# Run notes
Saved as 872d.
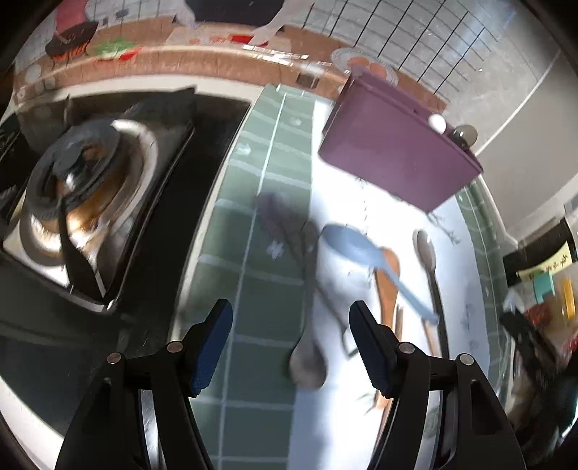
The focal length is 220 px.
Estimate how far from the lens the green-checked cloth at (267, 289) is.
around 15.8 cm
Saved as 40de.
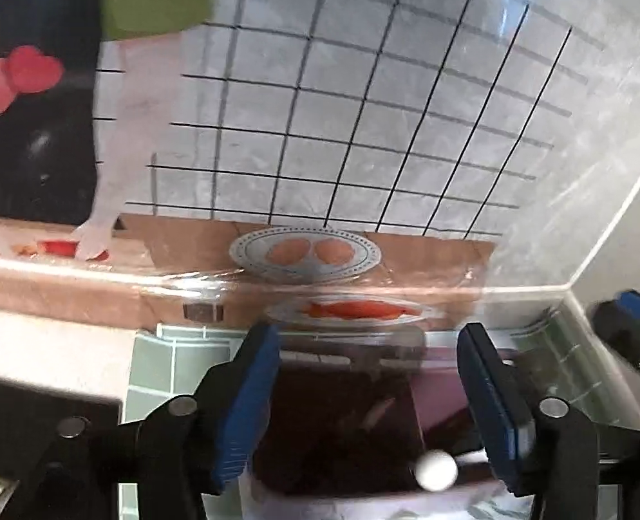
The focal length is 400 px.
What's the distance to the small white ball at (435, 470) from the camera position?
around 17.2 cm
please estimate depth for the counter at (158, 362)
around 29.9 cm
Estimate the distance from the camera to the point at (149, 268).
around 28.8 cm
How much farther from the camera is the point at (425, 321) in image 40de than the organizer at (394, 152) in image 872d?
16.5 cm
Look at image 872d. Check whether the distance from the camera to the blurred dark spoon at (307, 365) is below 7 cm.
no
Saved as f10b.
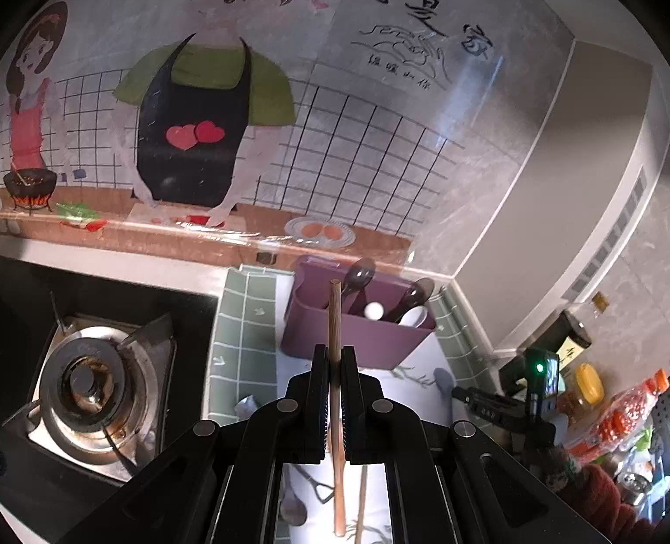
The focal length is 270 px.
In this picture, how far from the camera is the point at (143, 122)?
around 25.5 cm
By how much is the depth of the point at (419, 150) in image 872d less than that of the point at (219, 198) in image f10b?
17.4 cm
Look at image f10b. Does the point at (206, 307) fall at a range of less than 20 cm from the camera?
no
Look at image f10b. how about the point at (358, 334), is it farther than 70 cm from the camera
no
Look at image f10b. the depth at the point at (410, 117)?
around 32.1 cm
